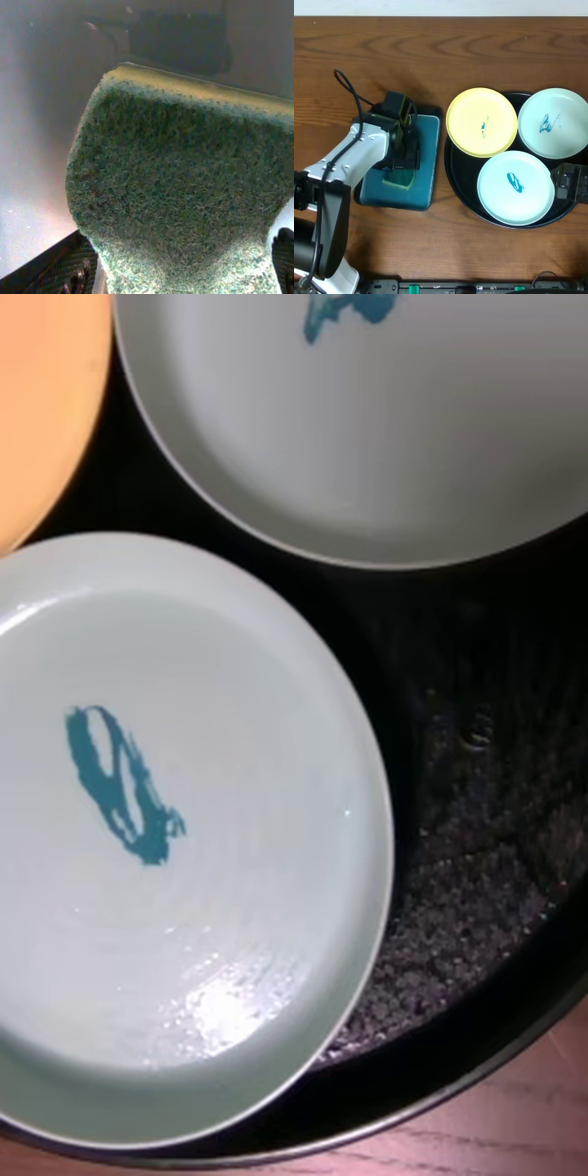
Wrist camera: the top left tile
**Figure out the three-component gripper-frame offset to the sponge at (200, 189). In mm, please. Roughly is fine.**
Right 5 mm, then up 29 mm, then back 9 mm

